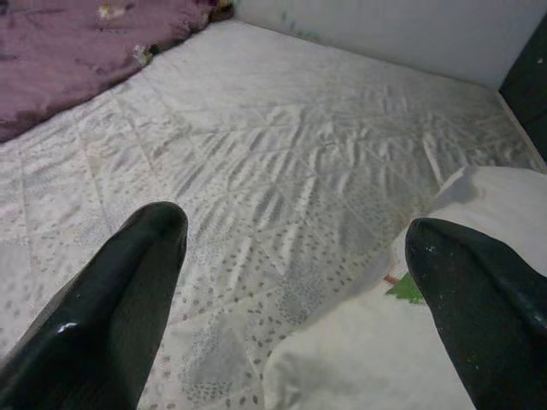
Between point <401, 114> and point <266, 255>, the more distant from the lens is point <401, 114>.
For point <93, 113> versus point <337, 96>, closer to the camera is point <93, 113>.
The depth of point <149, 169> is 0.612 m.
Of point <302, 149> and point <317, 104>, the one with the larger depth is point <317, 104>.
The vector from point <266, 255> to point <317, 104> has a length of 0.540 m.
